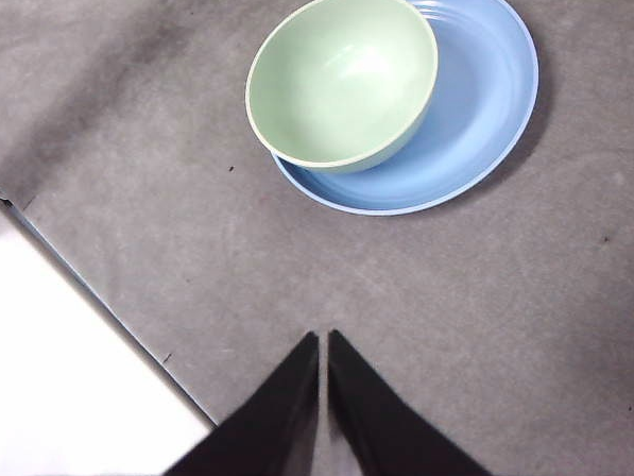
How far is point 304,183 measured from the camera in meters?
0.354

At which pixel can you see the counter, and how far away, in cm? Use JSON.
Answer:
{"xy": [502, 328], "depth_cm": 30.0}

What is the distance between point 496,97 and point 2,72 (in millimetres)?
516

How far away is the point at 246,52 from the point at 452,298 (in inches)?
11.16

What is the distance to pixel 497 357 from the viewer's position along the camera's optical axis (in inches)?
11.66

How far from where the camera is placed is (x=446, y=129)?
352mm

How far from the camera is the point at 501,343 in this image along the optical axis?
298 mm

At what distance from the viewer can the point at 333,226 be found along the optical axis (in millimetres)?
358

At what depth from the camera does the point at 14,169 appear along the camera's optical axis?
0.478 m

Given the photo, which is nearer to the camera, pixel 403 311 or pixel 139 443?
pixel 403 311

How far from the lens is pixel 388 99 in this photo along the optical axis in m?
0.366

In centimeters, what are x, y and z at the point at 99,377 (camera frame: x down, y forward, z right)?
(10.8, 37.6, -16.9)

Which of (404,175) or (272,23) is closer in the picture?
(404,175)

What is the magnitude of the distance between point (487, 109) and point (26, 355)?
0.416m

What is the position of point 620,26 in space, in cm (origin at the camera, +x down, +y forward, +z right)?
(-15.1, 33.7, 21.6)

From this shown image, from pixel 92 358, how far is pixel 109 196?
141 millimetres

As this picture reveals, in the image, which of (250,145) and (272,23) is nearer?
(250,145)

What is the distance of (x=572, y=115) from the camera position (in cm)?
32.8

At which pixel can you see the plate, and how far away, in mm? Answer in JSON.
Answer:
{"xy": [481, 106], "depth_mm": 348}

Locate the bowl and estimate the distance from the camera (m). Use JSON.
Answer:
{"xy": [342, 78], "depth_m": 0.381}
